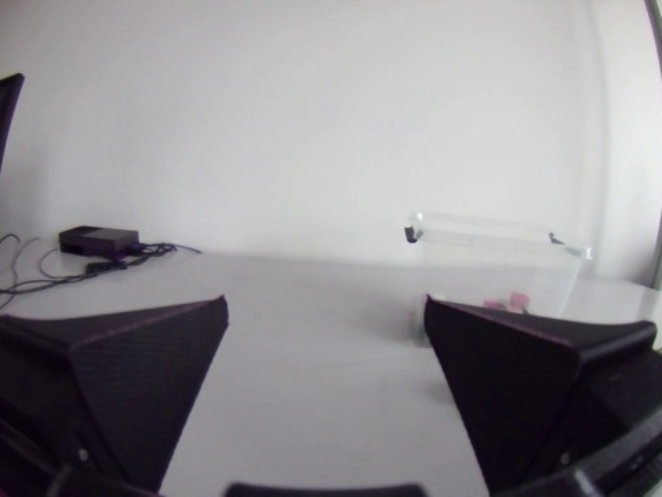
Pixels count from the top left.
**What's the distance from my viewpoint to the spot at 490,326?**
68 mm

**ok so the spot at 472,272 and the spot at 156,207, which one is further away from the camera in this shot**
the spot at 156,207

**Please tell me the depth of the spot at 160,185 as seen from the camera.**
765 mm

**how far between the spot at 244,123 and the spot at 524,424**
806 mm

**Please report the distance between the lens and the spot at 244,123.**
726 mm

